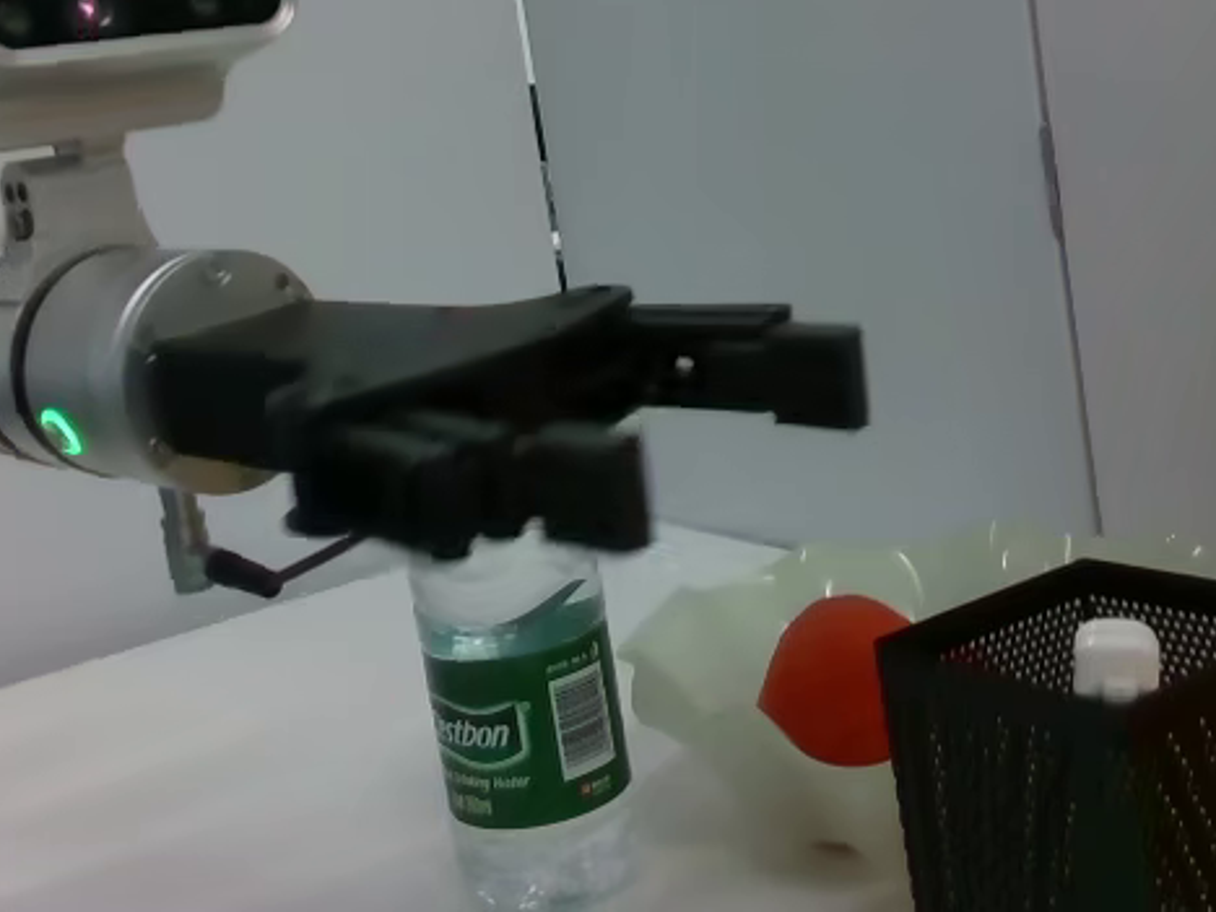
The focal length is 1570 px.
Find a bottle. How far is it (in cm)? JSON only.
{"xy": [513, 632], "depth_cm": 47.9}
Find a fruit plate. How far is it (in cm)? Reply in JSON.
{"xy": [697, 653], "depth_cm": 57.5}
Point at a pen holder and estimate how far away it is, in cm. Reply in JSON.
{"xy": [1212, 793], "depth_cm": 31.3}
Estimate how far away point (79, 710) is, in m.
0.77
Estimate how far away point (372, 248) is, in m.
0.96
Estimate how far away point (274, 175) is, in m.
0.93
